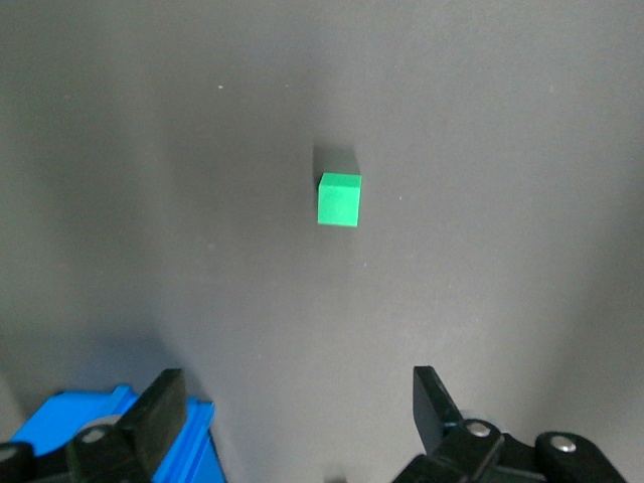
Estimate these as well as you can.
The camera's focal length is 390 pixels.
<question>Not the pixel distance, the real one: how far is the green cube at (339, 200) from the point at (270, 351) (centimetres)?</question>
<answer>Straight line: 23.3 cm.</answer>
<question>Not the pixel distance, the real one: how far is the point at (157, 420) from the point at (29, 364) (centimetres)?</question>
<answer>Straight line: 54.7 cm.</answer>
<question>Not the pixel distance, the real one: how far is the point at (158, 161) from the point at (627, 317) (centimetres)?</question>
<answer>Straight line: 49.8 cm.</answer>
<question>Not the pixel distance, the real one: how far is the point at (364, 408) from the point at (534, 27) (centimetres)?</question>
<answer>Straight line: 44.7 cm.</answer>
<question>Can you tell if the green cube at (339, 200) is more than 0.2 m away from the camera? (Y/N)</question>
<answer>Y.</answer>
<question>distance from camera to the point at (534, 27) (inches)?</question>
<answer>It's roughly 11.4 in from the lens.</answer>
